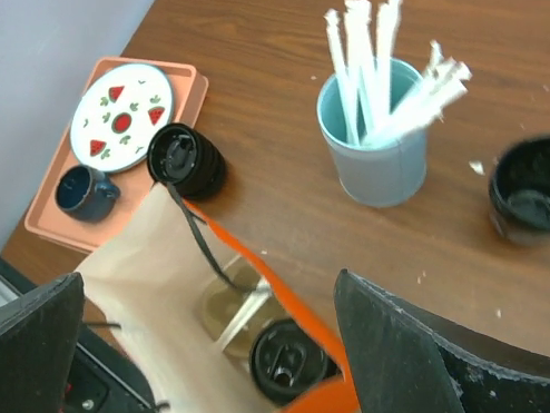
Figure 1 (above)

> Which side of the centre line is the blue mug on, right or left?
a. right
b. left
b
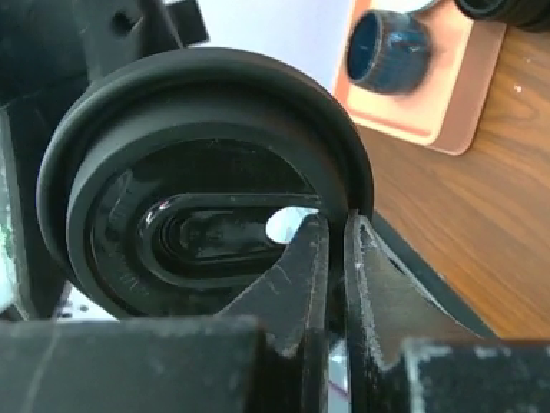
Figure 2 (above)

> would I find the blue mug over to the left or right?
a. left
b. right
b
